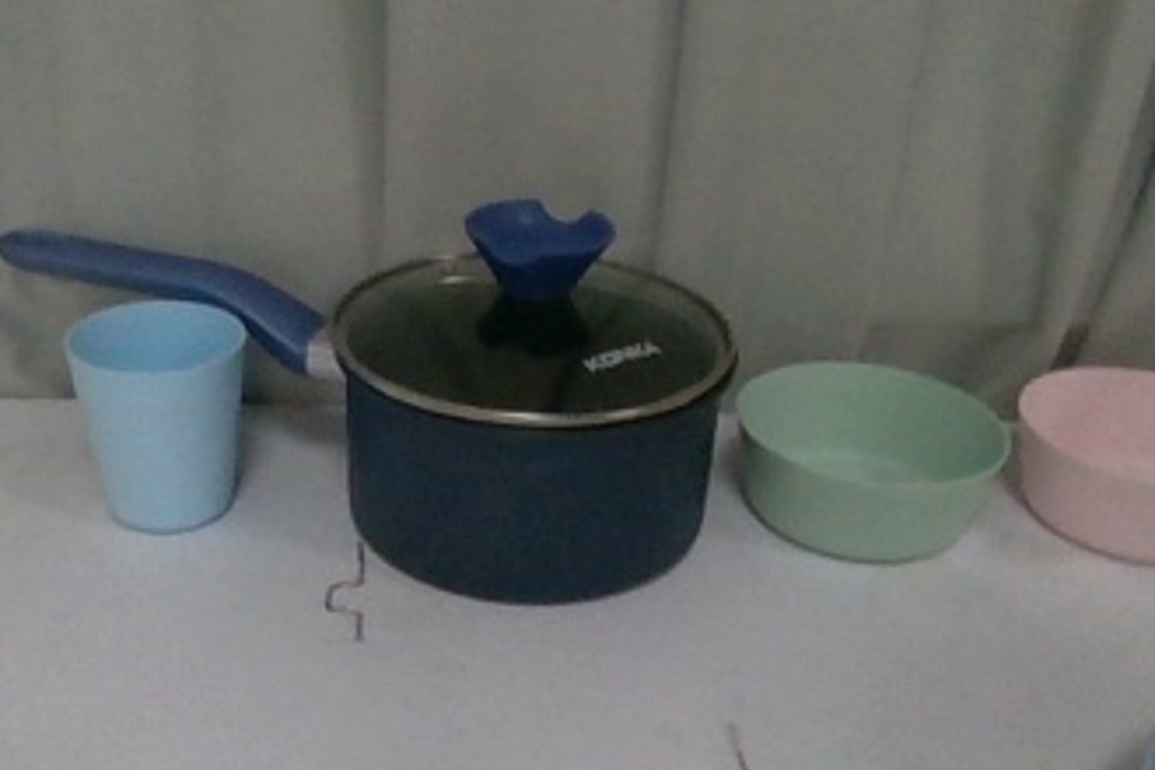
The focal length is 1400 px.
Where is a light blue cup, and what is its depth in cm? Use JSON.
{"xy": [155, 369], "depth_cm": 62.7}
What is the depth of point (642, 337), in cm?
56.8
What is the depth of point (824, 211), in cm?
63.8
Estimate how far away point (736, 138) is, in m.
0.62
